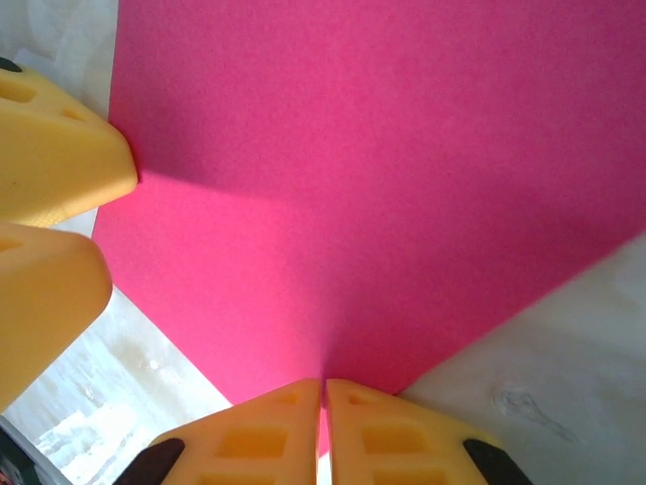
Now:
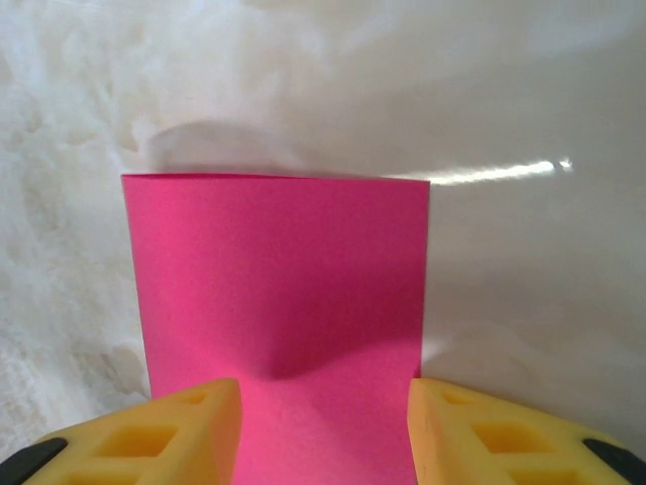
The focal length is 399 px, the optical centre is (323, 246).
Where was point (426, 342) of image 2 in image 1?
moved
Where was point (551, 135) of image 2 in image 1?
out of view
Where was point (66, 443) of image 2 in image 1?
on the gripper
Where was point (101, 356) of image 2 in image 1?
out of view
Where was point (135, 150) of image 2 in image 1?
out of view
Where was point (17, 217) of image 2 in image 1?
out of view
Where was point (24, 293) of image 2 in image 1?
out of view
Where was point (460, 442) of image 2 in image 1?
on the gripper
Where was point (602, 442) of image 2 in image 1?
on the gripper
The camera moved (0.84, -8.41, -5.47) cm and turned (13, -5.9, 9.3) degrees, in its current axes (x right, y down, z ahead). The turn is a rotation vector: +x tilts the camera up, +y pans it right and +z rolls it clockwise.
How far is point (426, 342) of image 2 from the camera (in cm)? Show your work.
In image 1: it moved, so can't triangulate
Estimated depth: about 8.8 cm
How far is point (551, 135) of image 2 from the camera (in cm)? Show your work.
In image 1: out of view, so can't triangulate
Estimated depth: about 6.5 cm
